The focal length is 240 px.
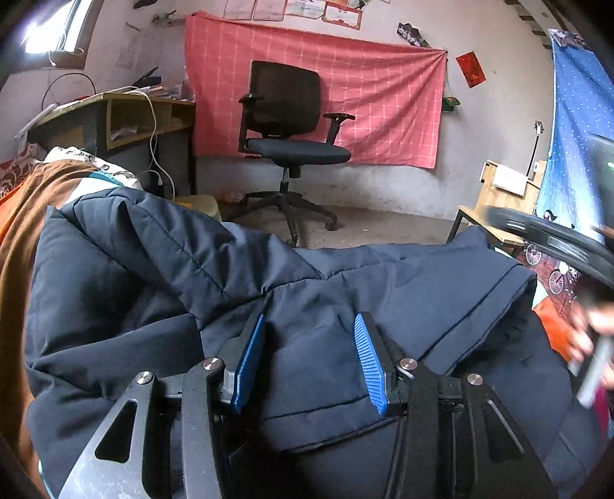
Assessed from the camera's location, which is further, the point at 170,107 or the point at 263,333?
the point at 170,107

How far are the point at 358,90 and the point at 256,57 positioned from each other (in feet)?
2.28

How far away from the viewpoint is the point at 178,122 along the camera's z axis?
2.962 ft

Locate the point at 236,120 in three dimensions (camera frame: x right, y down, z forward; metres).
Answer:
(-0.427, -0.842, 1.224)

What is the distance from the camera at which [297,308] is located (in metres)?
0.12

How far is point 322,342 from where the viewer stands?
10.4 cm

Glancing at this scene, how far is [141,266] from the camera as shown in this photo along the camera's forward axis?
0.394 feet

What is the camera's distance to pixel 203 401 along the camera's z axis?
5.3 cm

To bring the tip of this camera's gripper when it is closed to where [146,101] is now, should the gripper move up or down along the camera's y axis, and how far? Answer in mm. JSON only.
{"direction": "up", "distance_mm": 521}

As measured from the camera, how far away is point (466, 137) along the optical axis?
60.59 inches

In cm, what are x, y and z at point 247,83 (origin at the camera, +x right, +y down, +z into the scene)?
(-35.6, -104.9, 110.7)

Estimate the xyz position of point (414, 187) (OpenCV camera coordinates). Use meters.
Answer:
(0.897, -0.588, 1.767)

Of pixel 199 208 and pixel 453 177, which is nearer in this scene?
pixel 199 208

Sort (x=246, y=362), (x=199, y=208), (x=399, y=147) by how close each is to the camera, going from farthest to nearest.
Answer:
(x=399, y=147) > (x=199, y=208) > (x=246, y=362)

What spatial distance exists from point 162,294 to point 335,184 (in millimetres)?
1671

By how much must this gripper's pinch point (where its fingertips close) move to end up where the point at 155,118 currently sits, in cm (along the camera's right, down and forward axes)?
(-57.2, -56.5, 51.1)

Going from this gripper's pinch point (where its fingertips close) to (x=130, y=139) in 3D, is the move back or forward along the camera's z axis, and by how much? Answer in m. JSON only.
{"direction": "forward", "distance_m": 0.361}

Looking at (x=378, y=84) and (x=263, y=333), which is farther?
(x=378, y=84)

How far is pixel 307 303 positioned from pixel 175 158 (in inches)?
64.89

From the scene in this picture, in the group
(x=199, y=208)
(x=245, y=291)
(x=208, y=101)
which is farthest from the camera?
(x=208, y=101)

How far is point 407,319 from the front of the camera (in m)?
0.11

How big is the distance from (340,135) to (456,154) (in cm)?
109.9

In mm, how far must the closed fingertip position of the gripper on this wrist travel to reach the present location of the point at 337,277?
29

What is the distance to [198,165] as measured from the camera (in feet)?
4.61

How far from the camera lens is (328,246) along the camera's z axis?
127.0 cm

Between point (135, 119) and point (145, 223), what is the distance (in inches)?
27.38

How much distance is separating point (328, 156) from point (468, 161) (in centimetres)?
158.9
